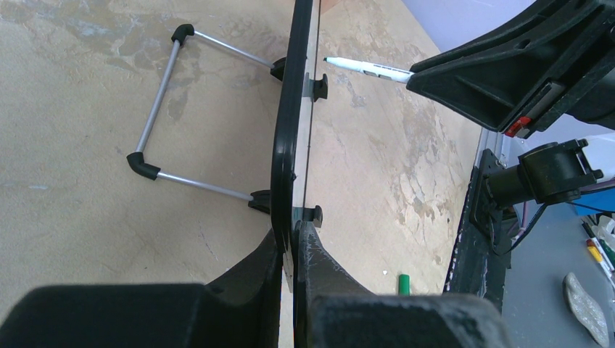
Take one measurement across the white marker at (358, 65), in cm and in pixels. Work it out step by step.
Actual size ≈ 7.3 cm
Edge pixels: (324, 58), (410, 78)
Apparent size = √((410 - 324)² + (78 - 58)²) = 88 px
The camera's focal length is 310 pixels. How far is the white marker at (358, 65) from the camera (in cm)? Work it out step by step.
Distance from the camera = focal length · actual size / apparent size = 310 · 7.3 / 88 = 25.7 cm
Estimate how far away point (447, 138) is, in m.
0.550
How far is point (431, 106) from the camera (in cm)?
55.5
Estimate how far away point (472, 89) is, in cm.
24.0
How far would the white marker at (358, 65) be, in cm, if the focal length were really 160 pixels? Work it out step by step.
Distance from the camera = focal length · actual size / apparent size = 160 · 7.3 / 88 = 13.3 cm
